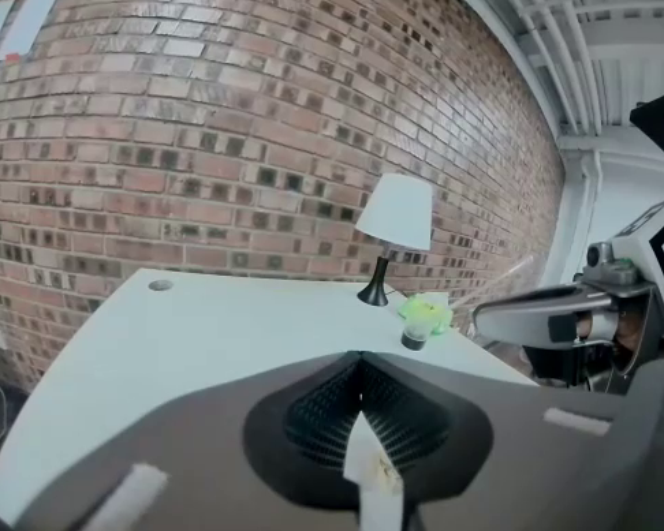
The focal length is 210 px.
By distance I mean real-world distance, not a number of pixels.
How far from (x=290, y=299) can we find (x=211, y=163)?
401 mm

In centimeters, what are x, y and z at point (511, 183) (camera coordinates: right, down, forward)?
(119.4, -54.0, 101.0)

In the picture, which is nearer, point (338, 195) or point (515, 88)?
point (338, 195)

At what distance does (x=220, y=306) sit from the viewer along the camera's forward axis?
0.414m

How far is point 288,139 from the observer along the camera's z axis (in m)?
0.503

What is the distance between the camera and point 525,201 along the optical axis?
117.1 centimetres

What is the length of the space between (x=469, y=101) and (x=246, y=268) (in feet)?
3.902

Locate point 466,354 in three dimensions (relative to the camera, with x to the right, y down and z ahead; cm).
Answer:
(30.0, 20.9, 39.4)

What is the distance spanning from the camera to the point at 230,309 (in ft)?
1.363

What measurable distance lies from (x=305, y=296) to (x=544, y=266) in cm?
331.6

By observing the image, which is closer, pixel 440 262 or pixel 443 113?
pixel 443 113

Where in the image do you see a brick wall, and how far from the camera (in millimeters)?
[196, 133], 413 millimeters

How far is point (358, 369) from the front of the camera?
0.103 m

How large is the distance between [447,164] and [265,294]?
0.861 meters

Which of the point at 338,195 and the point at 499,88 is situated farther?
the point at 499,88

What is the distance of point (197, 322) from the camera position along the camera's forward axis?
346 mm

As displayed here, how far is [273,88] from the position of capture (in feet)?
1.428

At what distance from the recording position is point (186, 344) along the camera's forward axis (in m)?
0.290
